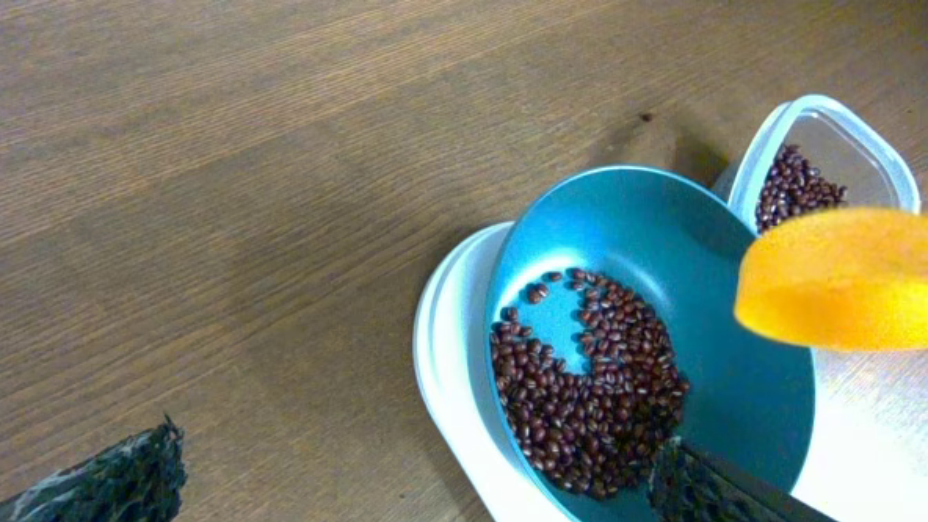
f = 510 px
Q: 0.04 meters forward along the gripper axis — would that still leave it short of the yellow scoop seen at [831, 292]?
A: Yes
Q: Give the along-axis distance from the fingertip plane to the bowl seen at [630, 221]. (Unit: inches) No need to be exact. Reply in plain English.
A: Looking down the gripper's axis, the fingertips are behind the bowl seen at [630, 221] by 7 inches.
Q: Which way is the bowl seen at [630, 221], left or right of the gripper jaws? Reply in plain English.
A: Relative to my fingers, the bowl seen at [630, 221] is on my right.
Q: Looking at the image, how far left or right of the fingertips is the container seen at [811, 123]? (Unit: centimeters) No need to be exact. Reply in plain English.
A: For the fingers to line up with the container seen at [811, 123], the hand should shift 26 centimeters right.
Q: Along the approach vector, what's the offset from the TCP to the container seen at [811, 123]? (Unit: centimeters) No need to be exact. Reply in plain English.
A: The forward offset of the container seen at [811, 123] from the gripper's fingertips along the gripper's pointing direction is 29 centimeters.
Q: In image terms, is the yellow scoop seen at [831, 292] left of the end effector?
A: No
